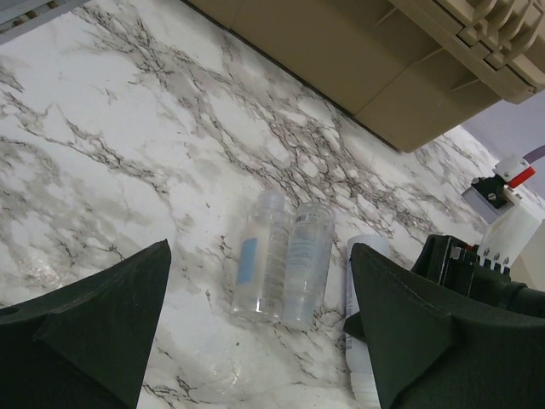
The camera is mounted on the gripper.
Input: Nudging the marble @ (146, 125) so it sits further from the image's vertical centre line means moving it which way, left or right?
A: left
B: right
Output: A
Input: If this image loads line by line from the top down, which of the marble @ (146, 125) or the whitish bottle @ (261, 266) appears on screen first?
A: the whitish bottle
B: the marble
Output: B
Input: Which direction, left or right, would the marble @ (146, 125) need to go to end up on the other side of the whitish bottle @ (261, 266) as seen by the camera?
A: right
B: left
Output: A
